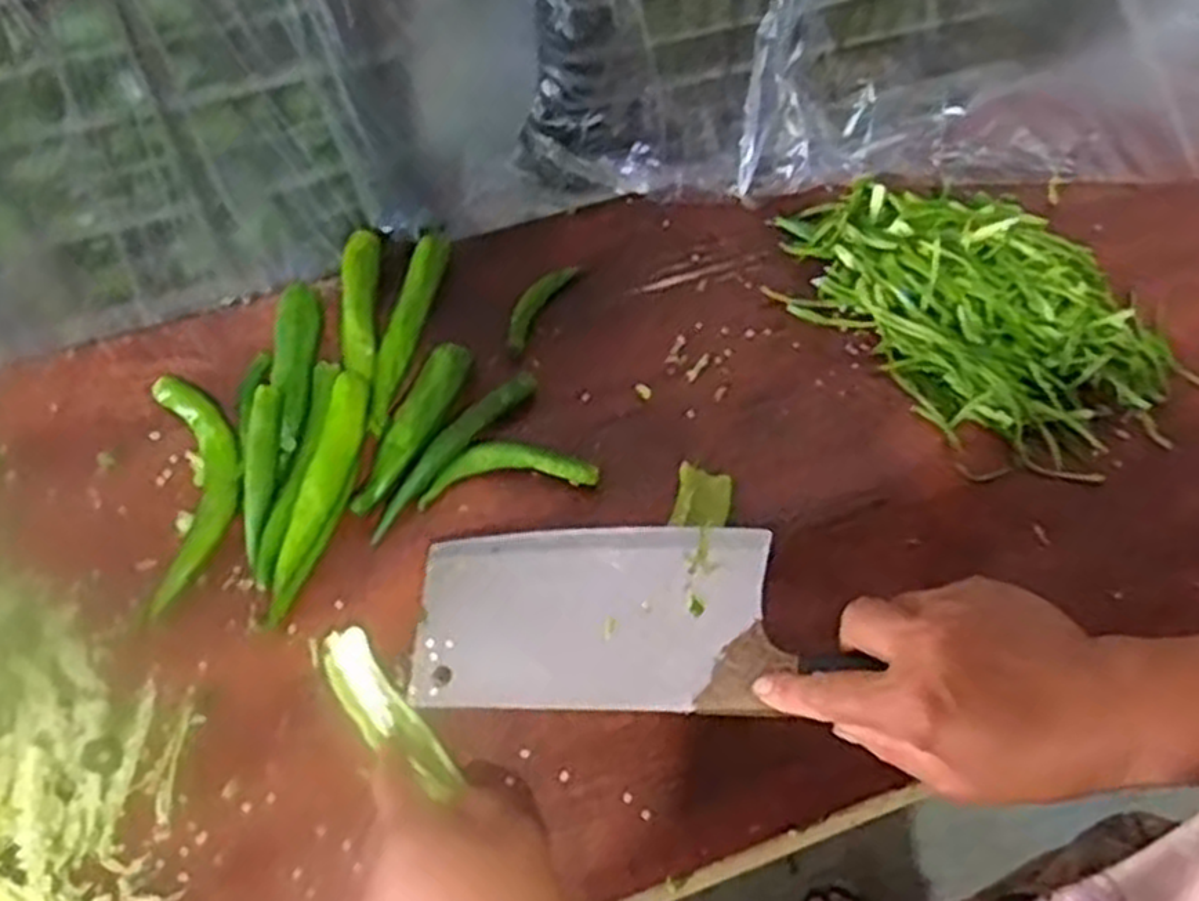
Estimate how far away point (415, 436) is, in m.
0.560
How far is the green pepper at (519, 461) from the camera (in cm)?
57.4
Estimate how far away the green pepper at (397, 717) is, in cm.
51.4
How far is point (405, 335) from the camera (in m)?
0.594
